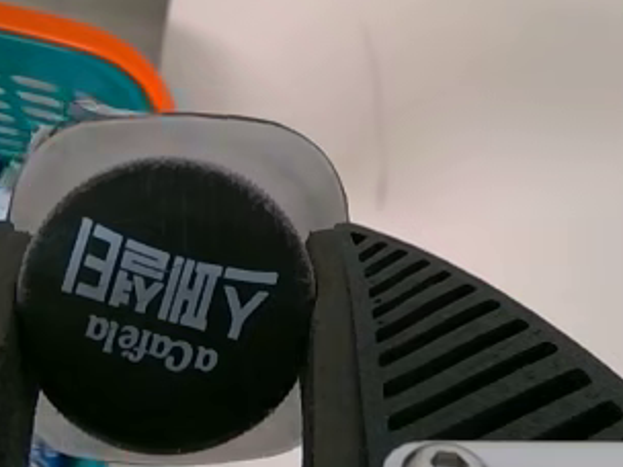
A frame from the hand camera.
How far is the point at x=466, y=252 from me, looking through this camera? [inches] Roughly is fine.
17 inches
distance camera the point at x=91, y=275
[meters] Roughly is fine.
0.10 meters
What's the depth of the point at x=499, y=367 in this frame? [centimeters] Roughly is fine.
9 centimeters
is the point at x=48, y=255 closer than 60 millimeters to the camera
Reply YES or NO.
NO
